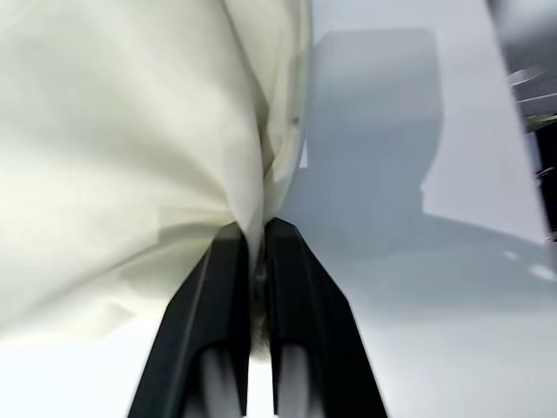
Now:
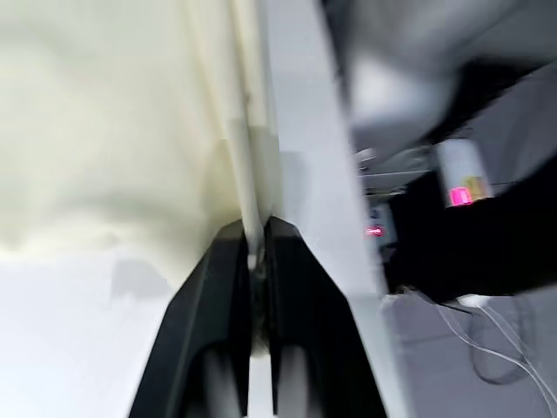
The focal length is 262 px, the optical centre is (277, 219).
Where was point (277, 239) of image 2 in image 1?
on the gripper
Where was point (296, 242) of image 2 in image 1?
on the gripper
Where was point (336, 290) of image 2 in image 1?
on the gripper
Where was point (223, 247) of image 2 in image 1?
on the gripper
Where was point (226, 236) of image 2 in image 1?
on the gripper
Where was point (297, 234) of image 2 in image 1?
on the gripper
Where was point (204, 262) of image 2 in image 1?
on the gripper
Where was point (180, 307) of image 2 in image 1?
on the gripper
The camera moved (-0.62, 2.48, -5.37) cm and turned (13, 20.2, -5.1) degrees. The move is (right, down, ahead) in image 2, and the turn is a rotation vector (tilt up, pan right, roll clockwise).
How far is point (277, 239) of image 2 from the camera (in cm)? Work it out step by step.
Same point in image 1: it moves with the camera, so can't triangulate
Depth ≈ 7.1 cm
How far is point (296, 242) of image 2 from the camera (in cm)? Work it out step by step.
Same point in image 1: it moves with the camera, so can't triangulate
Depth ≈ 7.1 cm
